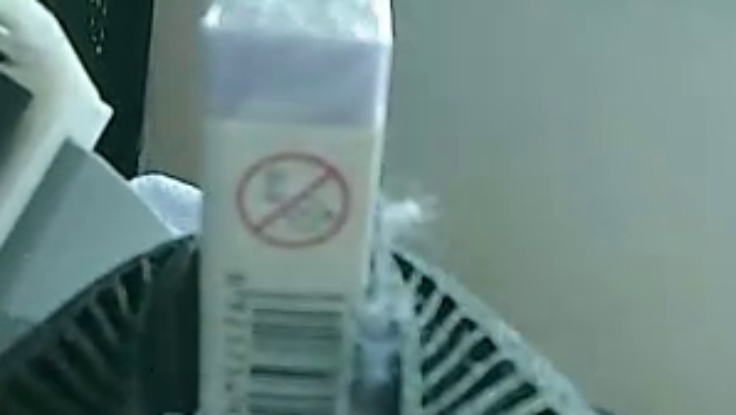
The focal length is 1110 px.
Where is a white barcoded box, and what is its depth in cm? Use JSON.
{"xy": [297, 33], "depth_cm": 9.8}
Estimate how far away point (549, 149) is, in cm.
57.0
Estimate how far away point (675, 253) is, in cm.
52.6
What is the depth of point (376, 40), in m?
0.10
